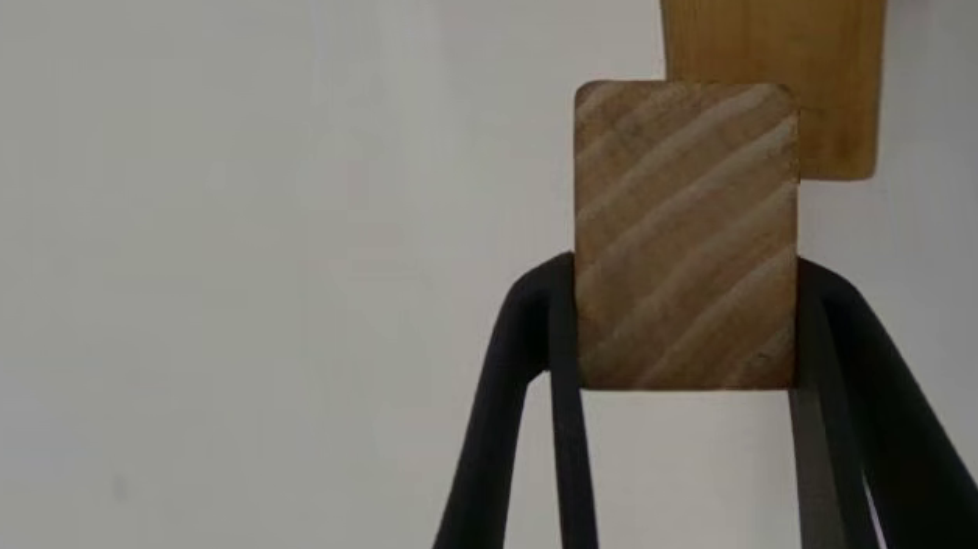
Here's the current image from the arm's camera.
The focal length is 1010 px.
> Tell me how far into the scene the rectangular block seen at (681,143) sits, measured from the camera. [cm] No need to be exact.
About 11 cm
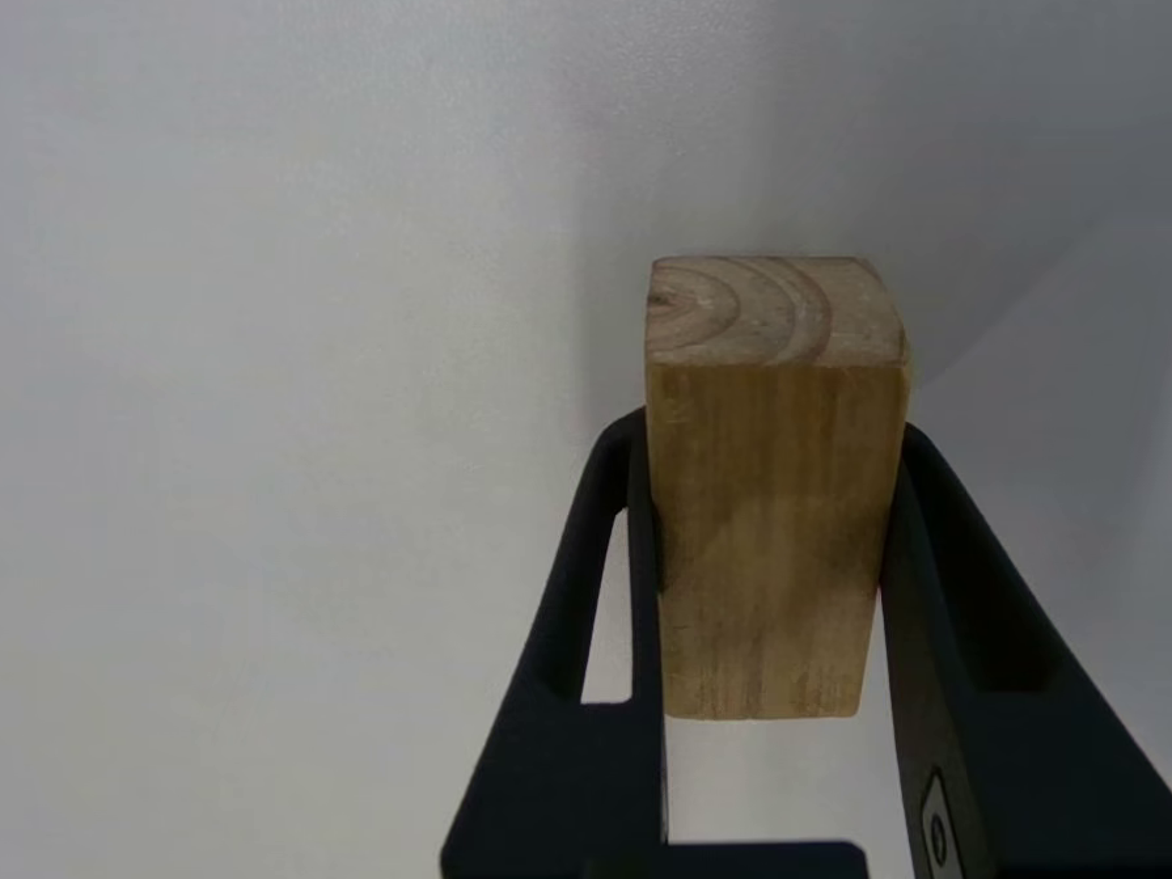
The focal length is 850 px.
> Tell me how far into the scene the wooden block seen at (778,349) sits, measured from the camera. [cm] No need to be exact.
About 10 cm
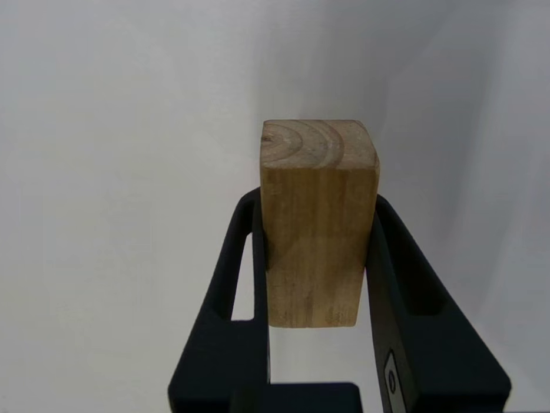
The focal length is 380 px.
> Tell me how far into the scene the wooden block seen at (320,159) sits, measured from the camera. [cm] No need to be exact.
About 10 cm
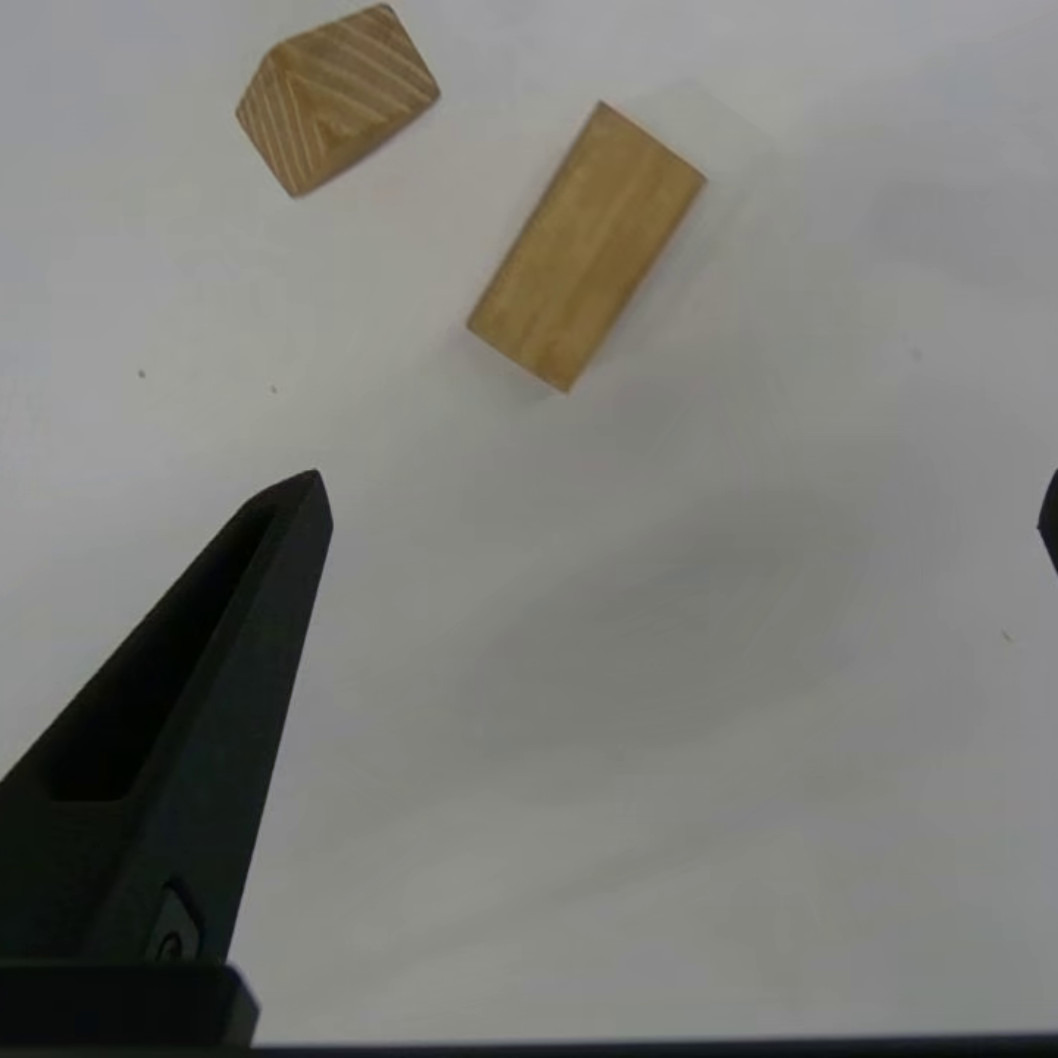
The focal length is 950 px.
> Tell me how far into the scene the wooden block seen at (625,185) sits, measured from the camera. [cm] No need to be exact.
About 21 cm
